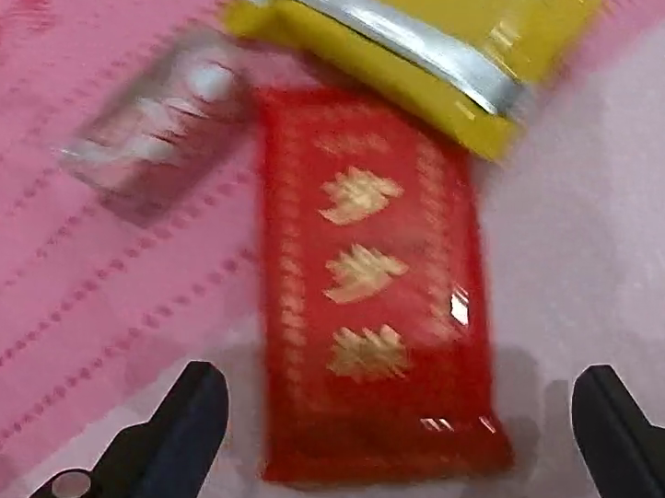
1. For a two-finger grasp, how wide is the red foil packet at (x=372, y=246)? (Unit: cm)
roughly 4.9 cm
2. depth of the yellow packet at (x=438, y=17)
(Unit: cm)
It's roughly 13.3 cm from the lens.
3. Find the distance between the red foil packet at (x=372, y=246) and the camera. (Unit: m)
It's 0.127 m away.
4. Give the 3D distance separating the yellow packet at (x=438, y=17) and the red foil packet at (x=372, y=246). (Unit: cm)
Straight line: 5.8 cm.
